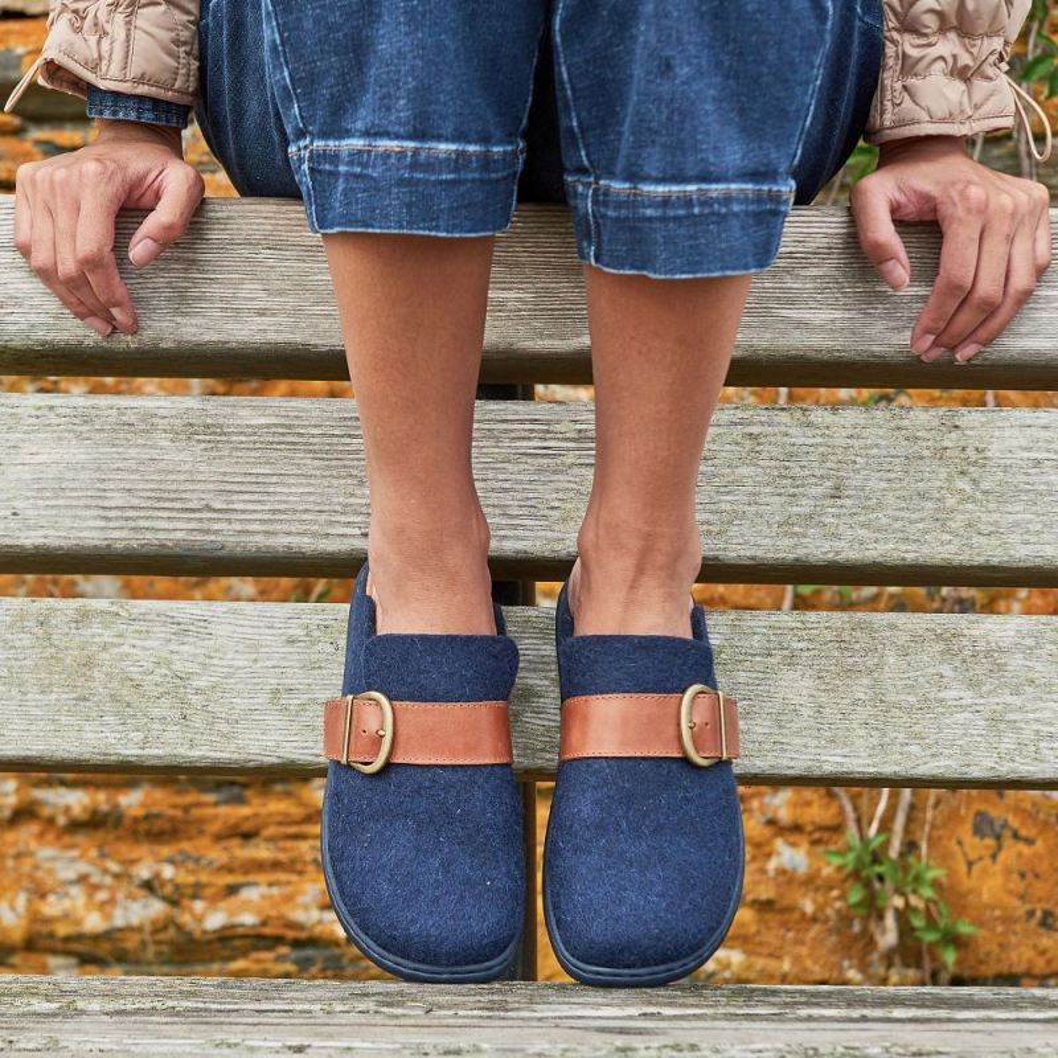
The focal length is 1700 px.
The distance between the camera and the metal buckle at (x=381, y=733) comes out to 854 millimetres.
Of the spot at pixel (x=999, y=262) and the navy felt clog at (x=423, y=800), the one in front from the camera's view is the navy felt clog at (x=423, y=800).
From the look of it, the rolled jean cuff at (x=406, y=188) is 787 millimetres from the camera.
